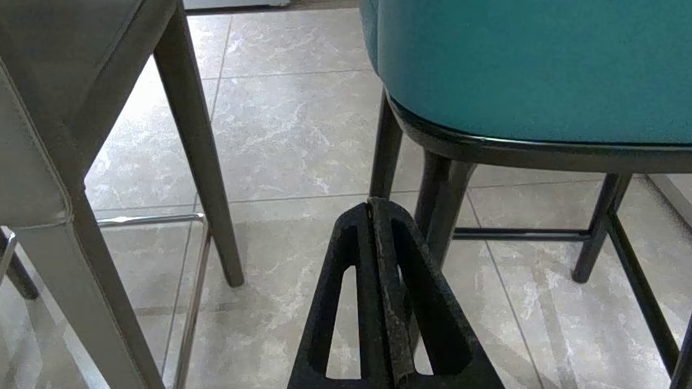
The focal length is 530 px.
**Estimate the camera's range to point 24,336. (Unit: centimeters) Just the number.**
88.6

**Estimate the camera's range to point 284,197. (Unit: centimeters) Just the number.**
117.1

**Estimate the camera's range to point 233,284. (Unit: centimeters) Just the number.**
96.6

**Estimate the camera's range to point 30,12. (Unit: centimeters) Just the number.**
49.1

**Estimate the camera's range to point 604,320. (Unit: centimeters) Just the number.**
90.7

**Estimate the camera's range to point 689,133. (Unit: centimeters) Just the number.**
34.8

